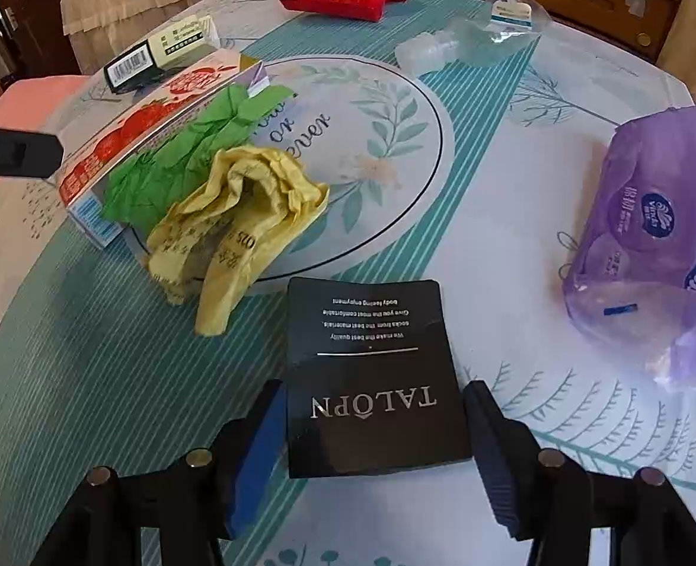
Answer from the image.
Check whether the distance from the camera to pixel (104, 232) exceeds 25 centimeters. no
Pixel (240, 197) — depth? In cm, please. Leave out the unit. 12.3
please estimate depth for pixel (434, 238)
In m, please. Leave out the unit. 0.152
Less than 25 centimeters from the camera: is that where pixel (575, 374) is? yes
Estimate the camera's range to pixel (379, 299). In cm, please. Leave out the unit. 13.5
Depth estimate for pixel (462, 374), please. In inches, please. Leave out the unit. 4.9
